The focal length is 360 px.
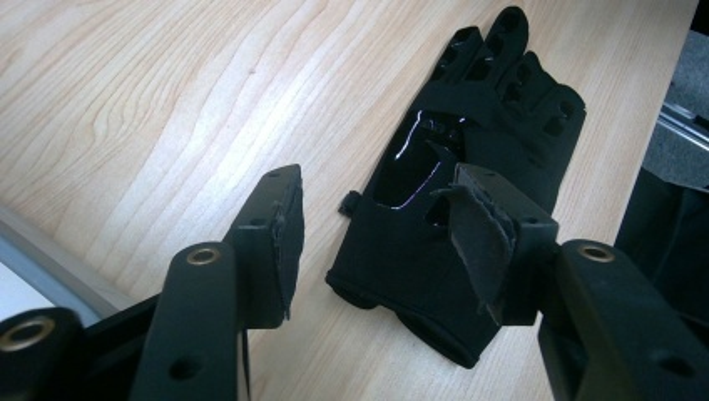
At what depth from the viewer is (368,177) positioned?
0.675 feet

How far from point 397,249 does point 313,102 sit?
0.347 ft

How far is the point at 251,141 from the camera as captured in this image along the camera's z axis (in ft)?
0.680

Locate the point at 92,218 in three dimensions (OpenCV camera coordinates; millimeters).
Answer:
(-134, 9, 185)

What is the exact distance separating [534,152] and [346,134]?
0.353ft

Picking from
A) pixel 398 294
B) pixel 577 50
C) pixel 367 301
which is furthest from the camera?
pixel 577 50

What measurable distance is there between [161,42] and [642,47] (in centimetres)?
32.7

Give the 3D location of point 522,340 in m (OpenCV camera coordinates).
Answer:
(0.084, 0.070, 0.182)

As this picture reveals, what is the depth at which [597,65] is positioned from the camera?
0.246 m

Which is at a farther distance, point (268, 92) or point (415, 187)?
point (268, 92)

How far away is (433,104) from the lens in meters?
0.211

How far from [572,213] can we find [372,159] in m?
0.120

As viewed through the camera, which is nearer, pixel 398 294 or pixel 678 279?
pixel 398 294

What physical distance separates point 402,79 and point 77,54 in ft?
0.653

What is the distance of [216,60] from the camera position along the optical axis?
225mm

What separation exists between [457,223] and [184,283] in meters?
0.077

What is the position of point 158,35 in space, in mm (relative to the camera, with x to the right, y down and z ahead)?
(-124, -104, 228)

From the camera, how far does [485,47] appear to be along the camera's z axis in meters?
0.222

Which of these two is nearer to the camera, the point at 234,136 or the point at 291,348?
the point at 291,348

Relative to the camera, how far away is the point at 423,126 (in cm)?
20.6

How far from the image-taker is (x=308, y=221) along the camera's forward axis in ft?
0.635

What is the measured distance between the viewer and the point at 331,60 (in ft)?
0.762

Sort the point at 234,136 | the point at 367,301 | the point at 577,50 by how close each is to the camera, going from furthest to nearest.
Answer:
the point at 577,50
the point at 234,136
the point at 367,301
